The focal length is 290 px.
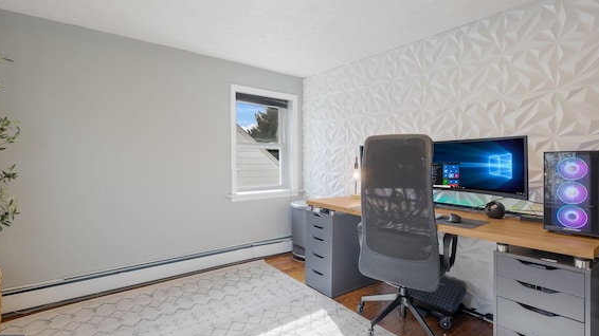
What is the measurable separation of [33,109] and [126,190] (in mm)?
967

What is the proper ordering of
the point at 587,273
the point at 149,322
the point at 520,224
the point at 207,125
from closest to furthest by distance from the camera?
the point at 587,273
the point at 520,224
the point at 149,322
the point at 207,125

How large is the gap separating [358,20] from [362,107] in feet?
3.55

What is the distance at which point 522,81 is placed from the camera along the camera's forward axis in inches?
83.0

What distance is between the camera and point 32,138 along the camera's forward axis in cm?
242

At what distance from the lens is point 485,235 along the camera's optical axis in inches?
65.2

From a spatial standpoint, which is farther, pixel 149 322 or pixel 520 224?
pixel 149 322

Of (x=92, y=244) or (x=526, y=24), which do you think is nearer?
(x=526, y=24)

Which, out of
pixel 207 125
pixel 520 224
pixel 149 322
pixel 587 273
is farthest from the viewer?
pixel 207 125

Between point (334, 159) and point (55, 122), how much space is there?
9.11ft

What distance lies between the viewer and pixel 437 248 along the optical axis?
170cm

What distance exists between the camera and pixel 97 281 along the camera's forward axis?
269cm

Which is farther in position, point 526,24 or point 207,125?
point 207,125

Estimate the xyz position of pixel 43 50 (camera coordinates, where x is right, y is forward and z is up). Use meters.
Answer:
(-2.12, 2.44, 0.98)

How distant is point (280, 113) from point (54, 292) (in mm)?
3051

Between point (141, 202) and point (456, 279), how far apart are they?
9.77 ft

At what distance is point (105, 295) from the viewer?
8.76ft

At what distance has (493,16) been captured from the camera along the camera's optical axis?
7.35 feet

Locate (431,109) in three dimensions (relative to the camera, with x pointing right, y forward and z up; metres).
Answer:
(1.21, 2.68, 0.54)

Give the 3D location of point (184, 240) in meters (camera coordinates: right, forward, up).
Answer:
(-1.23, 3.17, -0.78)

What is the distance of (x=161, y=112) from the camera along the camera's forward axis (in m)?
3.01

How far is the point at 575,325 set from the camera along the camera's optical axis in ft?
4.58

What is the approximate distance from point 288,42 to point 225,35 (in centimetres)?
59
